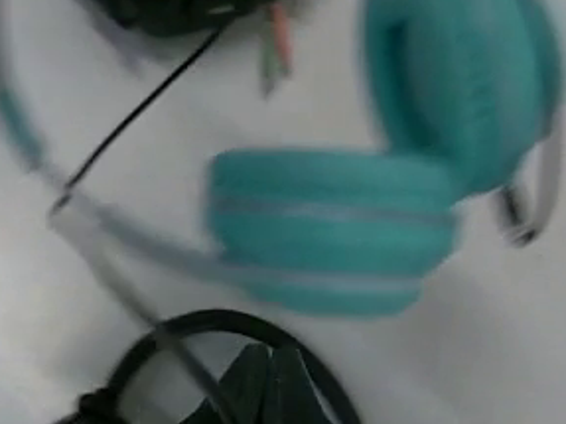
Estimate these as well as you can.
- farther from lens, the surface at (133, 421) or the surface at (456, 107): the surface at (133, 421)
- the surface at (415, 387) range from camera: 16.7 in
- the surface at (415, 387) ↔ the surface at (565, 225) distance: 5.8 in
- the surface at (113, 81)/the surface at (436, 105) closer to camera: the surface at (436, 105)
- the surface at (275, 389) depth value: 4.5 in
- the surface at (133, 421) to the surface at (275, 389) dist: 11.9 in
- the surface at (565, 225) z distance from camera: 19.0 in
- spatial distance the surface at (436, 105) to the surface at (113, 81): 10.9 in
